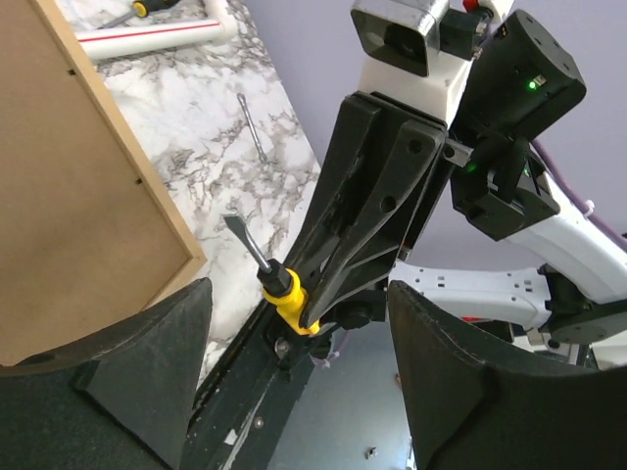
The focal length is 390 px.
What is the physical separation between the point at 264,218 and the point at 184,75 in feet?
0.697

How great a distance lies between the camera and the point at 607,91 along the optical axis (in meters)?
0.572

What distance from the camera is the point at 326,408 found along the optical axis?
1.911 ft

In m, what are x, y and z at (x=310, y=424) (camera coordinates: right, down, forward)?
(-0.010, 0.261, 0.541)

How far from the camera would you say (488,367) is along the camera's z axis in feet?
0.218

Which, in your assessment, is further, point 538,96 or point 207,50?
point 207,50

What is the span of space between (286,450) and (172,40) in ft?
1.708

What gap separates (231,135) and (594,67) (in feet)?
1.780

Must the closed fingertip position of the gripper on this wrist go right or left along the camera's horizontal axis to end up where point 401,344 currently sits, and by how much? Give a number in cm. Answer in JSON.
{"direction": "right", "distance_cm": 3.5}

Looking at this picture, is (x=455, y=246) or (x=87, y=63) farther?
(x=455, y=246)

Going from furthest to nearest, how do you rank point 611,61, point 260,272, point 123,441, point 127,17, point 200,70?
point 611,61
point 200,70
point 127,17
point 260,272
point 123,441

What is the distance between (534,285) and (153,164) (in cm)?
46.2

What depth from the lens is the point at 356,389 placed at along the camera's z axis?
672mm

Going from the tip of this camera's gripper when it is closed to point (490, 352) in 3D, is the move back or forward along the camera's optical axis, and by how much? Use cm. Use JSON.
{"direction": "back", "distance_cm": 7.1}

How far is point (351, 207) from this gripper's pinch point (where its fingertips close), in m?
0.096

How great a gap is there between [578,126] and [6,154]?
28.79 inches

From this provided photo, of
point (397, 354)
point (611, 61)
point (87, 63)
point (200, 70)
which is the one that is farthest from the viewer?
point (611, 61)

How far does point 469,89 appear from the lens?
9.77 inches

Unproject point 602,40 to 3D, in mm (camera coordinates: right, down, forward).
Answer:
(410, -286, 545)

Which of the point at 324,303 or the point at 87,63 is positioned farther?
the point at 87,63

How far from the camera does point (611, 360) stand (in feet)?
1.769

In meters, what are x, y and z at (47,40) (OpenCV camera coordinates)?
(-0.214, -0.158, 0.302)

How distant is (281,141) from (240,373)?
38.0 centimetres

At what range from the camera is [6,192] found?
0.872 feet

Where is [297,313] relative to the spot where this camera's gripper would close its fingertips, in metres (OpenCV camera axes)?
(-0.004, 0.021, 0.059)

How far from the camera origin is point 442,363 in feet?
0.286

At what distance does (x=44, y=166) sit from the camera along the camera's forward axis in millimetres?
290
